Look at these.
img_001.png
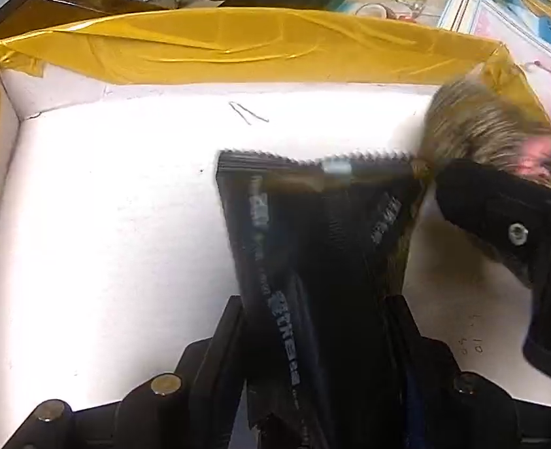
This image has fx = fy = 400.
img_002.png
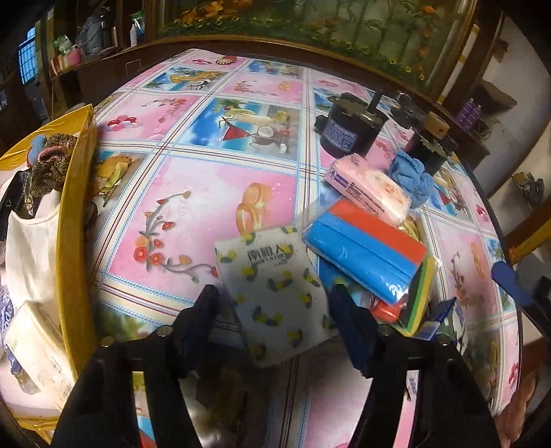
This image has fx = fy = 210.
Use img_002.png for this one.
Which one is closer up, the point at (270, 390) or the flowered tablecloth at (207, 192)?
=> The point at (270, 390) is in front.
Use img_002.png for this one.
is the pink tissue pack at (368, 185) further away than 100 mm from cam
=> yes
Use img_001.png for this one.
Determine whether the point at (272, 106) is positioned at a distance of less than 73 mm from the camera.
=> no
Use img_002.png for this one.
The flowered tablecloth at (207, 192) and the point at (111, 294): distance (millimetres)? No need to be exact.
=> Just about 110 mm.
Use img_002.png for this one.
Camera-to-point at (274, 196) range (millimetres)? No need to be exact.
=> Around 176 mm.
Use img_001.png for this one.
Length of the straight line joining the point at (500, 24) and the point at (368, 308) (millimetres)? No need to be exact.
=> ~257 mm
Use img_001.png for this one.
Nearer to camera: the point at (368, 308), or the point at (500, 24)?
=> The point at (368, 308), I think.
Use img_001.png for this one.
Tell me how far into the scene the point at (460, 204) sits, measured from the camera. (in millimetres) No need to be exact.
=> It's 98 mm away.
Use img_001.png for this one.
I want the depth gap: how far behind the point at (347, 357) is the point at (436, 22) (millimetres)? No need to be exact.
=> By about 130 mm.
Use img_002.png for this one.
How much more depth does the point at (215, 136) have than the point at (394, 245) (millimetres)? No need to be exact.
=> 77 mm.
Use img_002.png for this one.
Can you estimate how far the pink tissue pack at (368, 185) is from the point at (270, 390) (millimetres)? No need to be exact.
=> Just about 165 mm.
